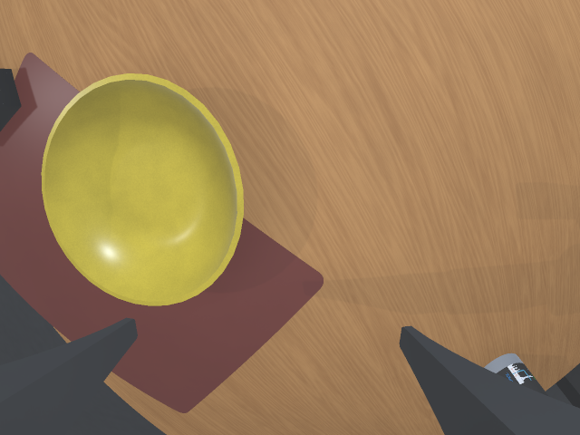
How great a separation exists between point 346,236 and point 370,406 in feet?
0.57

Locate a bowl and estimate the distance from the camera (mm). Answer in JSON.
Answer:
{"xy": [142, 189], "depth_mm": 162}

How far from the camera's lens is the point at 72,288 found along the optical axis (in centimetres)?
19.0

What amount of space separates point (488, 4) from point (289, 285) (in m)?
0.23

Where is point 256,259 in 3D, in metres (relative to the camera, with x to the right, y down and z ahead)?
(-0.021, 0.026, 0.179)

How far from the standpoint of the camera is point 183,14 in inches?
5.27

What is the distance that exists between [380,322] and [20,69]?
32.7 cm

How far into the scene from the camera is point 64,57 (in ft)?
0.45

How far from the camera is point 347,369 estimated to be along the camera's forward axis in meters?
0.21

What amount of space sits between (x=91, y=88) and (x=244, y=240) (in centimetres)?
12.1

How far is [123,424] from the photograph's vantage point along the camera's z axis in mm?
1208

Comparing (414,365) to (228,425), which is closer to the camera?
(414,365)

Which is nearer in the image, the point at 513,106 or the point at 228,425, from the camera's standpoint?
the point at 513,106

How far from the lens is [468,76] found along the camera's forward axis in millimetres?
143

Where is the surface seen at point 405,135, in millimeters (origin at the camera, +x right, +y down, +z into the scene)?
(65, -46, 155)

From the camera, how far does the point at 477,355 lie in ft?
0.69

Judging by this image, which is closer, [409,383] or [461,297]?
[461,297]

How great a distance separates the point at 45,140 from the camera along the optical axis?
0.15m
